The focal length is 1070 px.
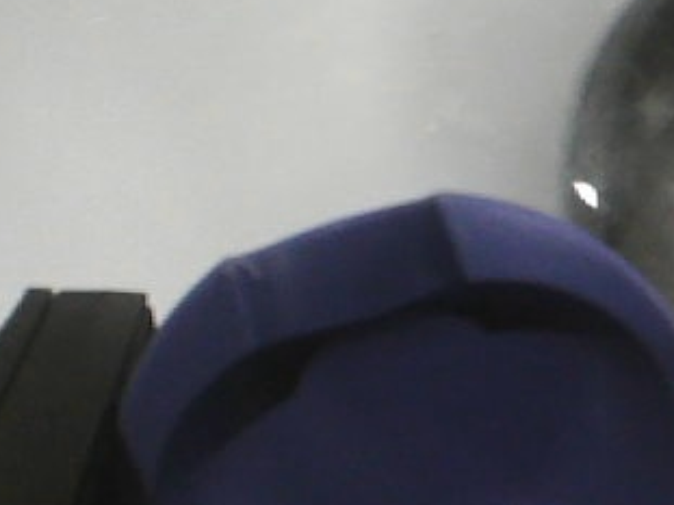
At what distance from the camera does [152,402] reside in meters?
0.097

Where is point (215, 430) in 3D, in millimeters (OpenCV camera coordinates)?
(-11, 16, 100)

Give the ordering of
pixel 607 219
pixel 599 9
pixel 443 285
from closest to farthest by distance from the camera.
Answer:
1. pixel 443 285
2. pixel 607 219
3. pixel 599 9

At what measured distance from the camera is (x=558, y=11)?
298 millimetres

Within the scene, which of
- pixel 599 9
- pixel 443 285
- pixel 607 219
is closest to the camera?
pixel 443 285

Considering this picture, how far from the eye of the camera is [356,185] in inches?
12.25

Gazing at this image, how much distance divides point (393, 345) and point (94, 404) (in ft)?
0.088

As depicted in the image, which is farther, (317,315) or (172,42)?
(172,42)

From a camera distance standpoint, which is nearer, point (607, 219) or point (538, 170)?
point (607, 219)

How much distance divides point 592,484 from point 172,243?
9.04 inches

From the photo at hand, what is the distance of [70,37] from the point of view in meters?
0.313

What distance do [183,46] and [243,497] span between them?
226 millimetres

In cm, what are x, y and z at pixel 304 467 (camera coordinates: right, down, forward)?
(-0.3, 2.0, 10.3)

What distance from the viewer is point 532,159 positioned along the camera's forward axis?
30.5cm

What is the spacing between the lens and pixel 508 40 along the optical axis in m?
0.301

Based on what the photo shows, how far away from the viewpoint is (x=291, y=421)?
102mm

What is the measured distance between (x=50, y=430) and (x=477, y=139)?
0.226 metres

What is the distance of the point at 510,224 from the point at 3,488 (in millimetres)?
46

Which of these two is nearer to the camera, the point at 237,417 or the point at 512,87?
the point at 237,417

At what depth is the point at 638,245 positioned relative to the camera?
0.247 meters

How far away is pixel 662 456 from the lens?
0.098 metres

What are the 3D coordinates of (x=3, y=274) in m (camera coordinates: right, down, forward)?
(-0.097, 0.006, 0.325)
